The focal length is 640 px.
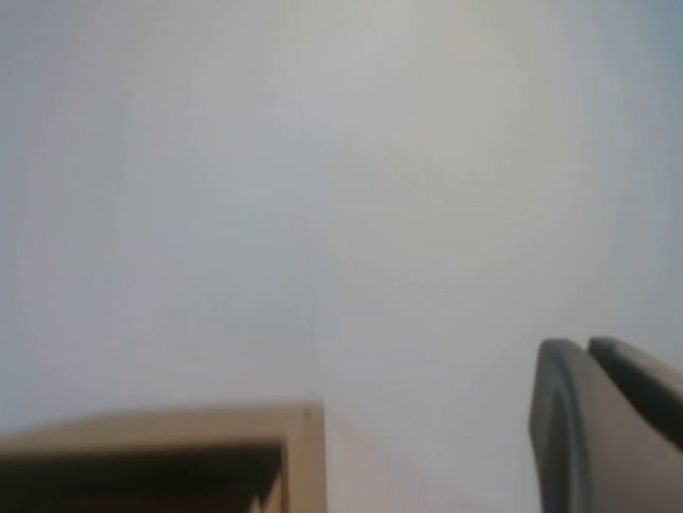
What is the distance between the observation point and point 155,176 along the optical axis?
2.570 feet

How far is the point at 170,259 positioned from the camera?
0.78 m

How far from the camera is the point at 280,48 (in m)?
0.74

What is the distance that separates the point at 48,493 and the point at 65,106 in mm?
479

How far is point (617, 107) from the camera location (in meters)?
0.71

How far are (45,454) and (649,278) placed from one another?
62.2cm

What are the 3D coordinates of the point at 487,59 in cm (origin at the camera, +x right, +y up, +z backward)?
(17.1, 23.4, -71.6)

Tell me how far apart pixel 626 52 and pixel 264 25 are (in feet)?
1.31

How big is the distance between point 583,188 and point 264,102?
374mm

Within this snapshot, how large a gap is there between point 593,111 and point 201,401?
1.824 ft

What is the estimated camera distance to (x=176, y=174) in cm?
78.1

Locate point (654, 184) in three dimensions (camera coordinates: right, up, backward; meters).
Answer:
(0.351, 0.094, -0.708)

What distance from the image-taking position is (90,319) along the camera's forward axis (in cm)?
78.9

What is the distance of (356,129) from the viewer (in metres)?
0.74

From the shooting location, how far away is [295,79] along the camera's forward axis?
29.28 inches

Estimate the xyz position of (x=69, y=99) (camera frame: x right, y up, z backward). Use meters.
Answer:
(-0.312, 0.203, -0.773)

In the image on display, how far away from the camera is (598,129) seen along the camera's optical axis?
712 mm

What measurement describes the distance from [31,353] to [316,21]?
0.52m
